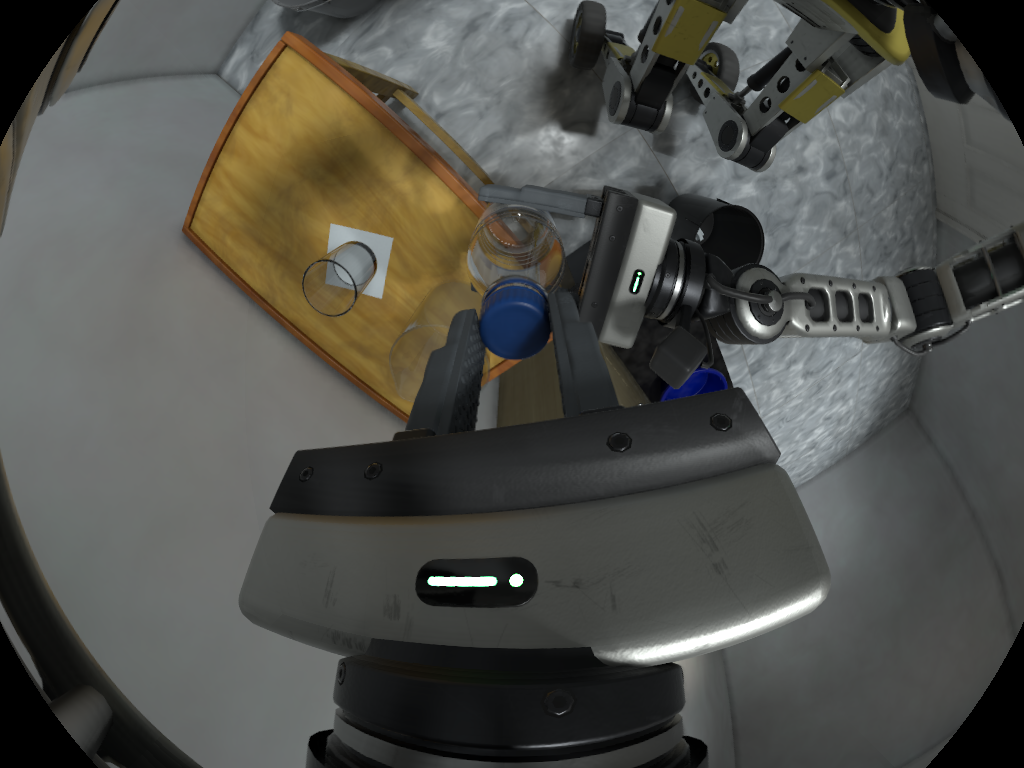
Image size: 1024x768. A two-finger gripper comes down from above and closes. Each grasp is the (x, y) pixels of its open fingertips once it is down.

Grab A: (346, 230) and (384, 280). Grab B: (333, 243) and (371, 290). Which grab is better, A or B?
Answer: B

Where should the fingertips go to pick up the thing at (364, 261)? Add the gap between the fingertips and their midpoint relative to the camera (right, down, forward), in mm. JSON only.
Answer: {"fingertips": [[335, 240], [372, 292]], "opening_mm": 86, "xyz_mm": [-201, -149, 383]}

